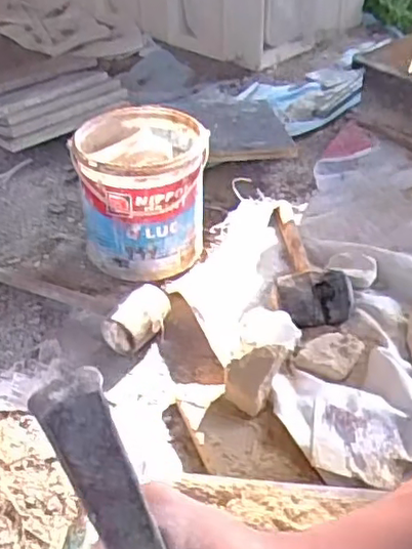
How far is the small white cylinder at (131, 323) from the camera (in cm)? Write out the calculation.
Endpoints: (108, 345), (165, 292)
Physical span ≈ 10.1 cm
Apparent span = √((165 - 108)² + (345 - 292)²) = 78 px
Focal length ≈ 650 px
Depth = focal length × physical span / apparent span = 650 × 10.1 / 78 = 84.2 cm
